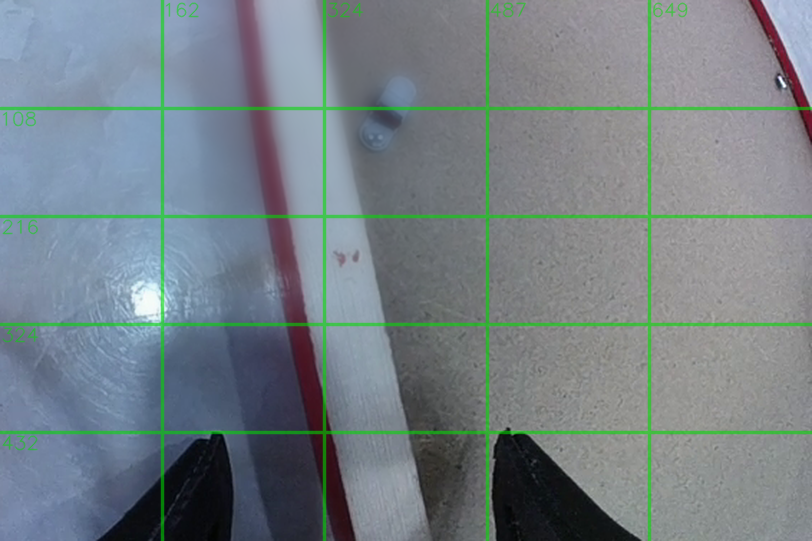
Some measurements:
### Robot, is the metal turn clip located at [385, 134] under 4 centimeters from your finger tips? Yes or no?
no

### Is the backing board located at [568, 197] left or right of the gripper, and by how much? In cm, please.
right: 5.9

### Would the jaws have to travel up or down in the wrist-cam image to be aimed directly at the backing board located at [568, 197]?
up

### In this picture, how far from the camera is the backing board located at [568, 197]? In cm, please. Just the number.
13.4

